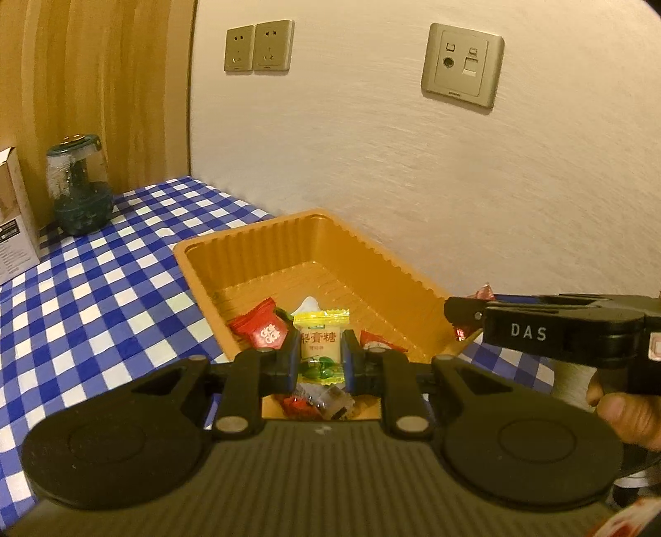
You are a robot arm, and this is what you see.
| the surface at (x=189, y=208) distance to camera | 53.9 cm |
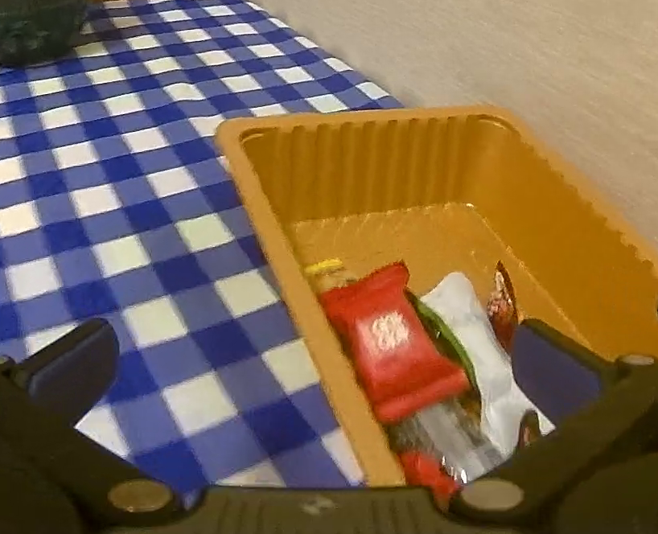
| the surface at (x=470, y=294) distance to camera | 31.3 cm |
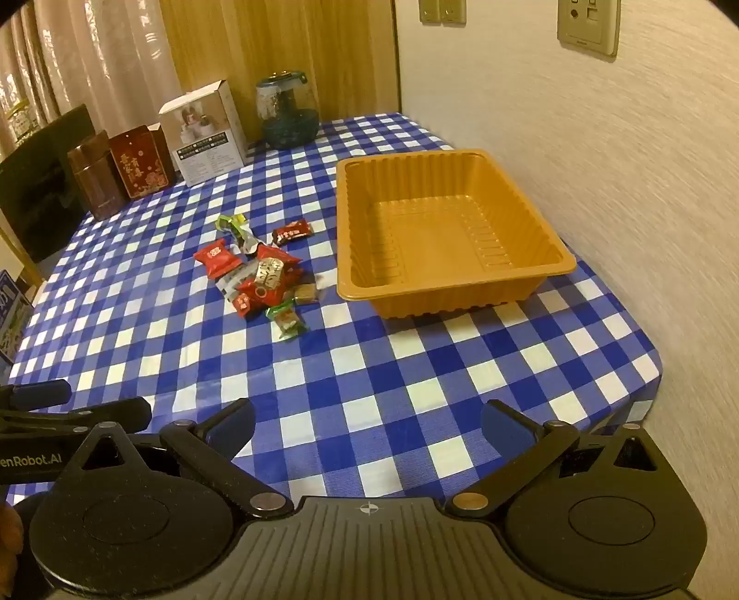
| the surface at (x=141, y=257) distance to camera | 47.7 cm |
